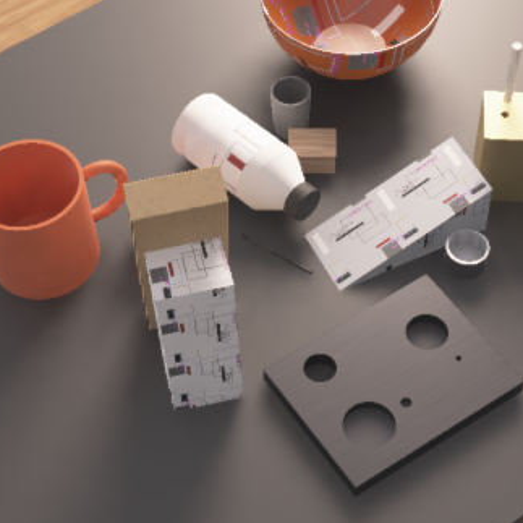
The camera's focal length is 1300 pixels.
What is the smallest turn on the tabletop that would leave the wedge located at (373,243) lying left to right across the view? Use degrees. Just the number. 26
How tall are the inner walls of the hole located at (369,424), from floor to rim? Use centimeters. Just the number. 0.9
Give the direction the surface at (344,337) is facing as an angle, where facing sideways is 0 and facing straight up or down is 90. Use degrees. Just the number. 90
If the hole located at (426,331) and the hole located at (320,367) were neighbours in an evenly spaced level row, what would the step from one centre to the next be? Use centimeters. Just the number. 8.8
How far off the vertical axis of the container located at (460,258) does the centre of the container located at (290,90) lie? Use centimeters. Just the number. 20.4
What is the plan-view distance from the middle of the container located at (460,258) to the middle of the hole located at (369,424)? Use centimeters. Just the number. 17.7
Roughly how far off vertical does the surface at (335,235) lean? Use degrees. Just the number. 69
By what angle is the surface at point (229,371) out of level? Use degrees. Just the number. 90
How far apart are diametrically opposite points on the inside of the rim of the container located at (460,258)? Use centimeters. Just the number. 3.1
